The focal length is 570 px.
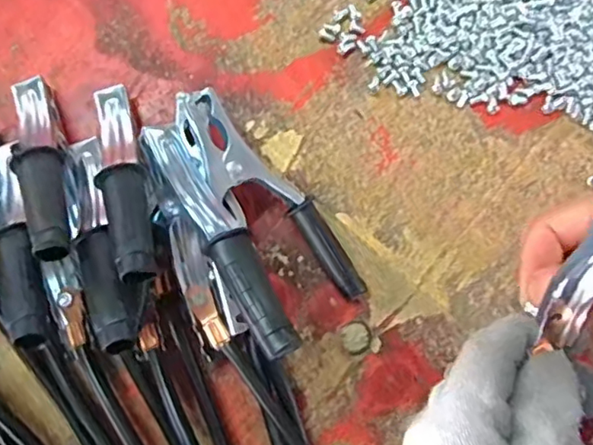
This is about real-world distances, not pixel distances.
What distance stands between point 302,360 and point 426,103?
0.176 metres

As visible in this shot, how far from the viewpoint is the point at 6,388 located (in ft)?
1.062

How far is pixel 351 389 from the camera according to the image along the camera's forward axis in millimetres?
336

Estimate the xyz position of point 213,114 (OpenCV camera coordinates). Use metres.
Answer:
(-0.046, -0.059, 0.307)

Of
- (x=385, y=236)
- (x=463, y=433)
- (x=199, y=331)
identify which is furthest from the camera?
(x=385, y=236)

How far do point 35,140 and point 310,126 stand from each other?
0.535 ft

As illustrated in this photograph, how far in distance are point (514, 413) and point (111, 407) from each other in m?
0.205

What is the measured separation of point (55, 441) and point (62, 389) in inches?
1.39

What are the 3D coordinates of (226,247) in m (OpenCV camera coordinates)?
(-0.034, 0.012, 0.268)

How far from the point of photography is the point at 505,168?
35.9 centimetres

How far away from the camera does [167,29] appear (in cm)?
36.3

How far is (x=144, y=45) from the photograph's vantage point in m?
0.360

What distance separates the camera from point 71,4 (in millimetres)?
362

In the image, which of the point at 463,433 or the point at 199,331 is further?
the point at 199,331

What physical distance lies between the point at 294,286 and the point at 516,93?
7.18 inches

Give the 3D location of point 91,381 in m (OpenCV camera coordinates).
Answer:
(-0.116, 0.089, 0.310)

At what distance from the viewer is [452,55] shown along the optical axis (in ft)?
1.189

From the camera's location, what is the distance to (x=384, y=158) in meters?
0.356

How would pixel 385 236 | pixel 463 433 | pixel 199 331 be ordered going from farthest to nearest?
pixel 385 236
pixel 199 331
pixel 463 433

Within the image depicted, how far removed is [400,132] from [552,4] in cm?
12.6

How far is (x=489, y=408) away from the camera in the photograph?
240 mm

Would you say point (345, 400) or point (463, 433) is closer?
point (463, 433)
